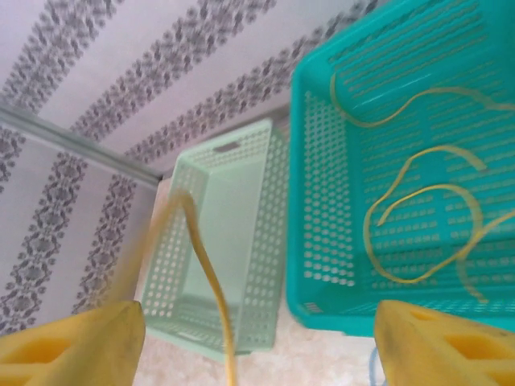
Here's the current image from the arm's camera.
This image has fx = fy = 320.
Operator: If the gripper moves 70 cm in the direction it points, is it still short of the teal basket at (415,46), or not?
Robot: no
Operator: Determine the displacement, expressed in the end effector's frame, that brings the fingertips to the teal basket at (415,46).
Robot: It's 195 mm right, 71 mm up and 357 mm forward in the gripper's frame.
